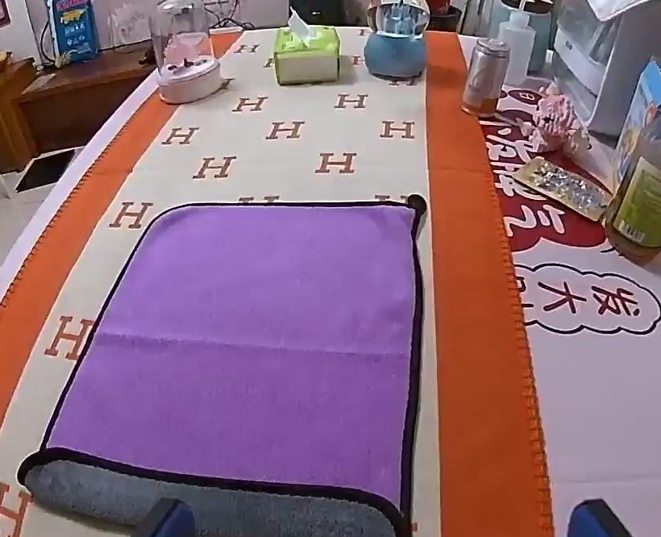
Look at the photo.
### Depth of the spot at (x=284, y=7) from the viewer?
Approximately 2060 mm.

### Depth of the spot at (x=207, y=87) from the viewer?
Approximately 739 mm.

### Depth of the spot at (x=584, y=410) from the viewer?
Approximately 339 mm.

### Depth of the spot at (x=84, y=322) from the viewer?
Approximately 427 mm.

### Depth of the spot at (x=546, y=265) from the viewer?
Approximately 455 mm.

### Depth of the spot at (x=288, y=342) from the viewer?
Approximately 393 mm.

